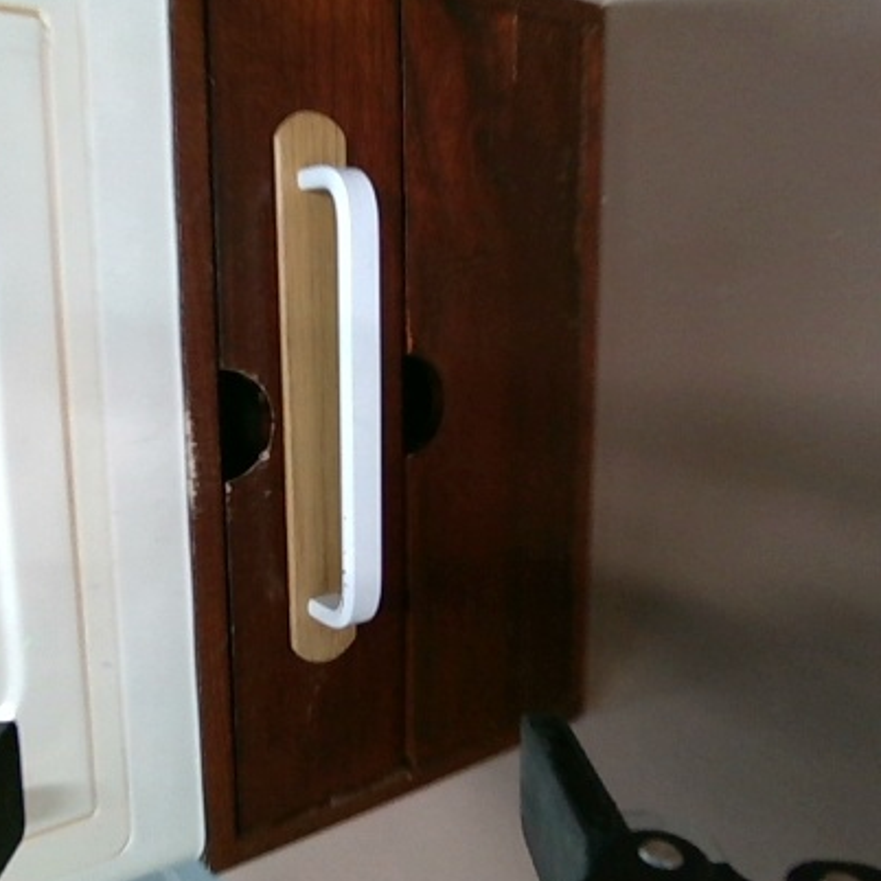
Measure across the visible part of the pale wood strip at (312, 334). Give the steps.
True size ≈ 21.0 cm
Edges: (309, 112), (318, 660)
Apparent size = √((318 - 309)² + (660 - 112)²) = 548 px
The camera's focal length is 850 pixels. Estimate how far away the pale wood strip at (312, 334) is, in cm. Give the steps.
Distance from the camera = focal length · true size / apparent size = 850 · 21.0 / 548 = 32.6 cm
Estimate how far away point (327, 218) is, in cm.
30.8
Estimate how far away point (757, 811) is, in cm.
35.5
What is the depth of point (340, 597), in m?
0.333
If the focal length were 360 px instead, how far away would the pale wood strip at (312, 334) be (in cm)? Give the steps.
Distance from the camera = focal length · true size / apparent size = 360 · 21.0 / 548 = 13.8 cm
